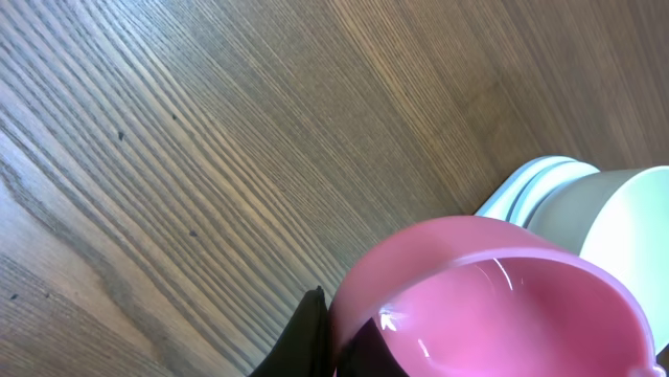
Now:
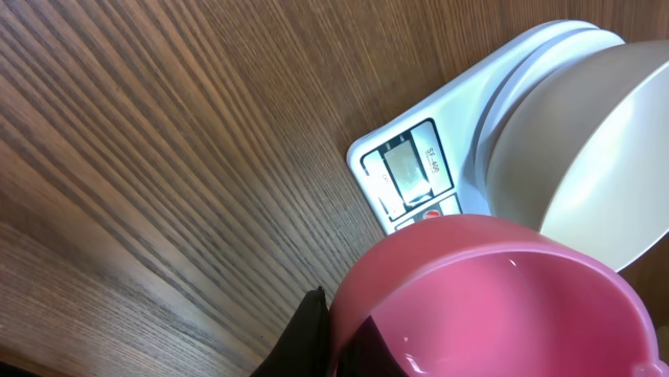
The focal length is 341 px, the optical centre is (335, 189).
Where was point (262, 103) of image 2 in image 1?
[345, 265]
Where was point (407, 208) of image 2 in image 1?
hidden
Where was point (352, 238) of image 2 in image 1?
hidden
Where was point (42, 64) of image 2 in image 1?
[217, 274]
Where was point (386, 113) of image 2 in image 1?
hidden
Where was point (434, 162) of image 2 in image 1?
hidden
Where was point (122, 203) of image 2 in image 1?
[259, 356]
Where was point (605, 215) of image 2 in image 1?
[635, 294]
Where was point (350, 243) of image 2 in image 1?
hidden
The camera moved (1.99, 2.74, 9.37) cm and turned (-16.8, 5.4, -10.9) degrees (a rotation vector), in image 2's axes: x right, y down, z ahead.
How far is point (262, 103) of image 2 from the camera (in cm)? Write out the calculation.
Match in image 1: (345, 265)
Lens distortion: small
Corrected for the turn = (345, 265) rotated by (16.8, -5.4, 10.9) degrees = (308, 162)
Shift in y = 162 − 103 = 59 px
Pixels from centre = 162 − 189 = -27 px
Depth = (focal length × move down − pixels from centre × move ahead) / shift = (341 × 2.74 − (-27) × 9.37) / 59 = (934.34 − (-252.99)) / 59 = 1187.33 / 59 = 20.1 cm
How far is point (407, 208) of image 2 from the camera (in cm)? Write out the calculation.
Match in image 1: hidden, so can't triangulate
Depth by eye ≈ 25.9 cm
